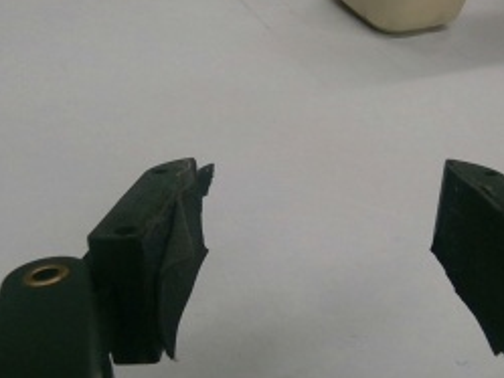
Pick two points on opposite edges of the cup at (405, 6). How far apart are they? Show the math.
Actual size ~ 8.2 cm
Endpoints: (347, 6), (462, 6)
Size in pixels = 462 - 347 = 115 px
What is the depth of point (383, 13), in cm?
29.4
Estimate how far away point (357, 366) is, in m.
0.143
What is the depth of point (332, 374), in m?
0.140
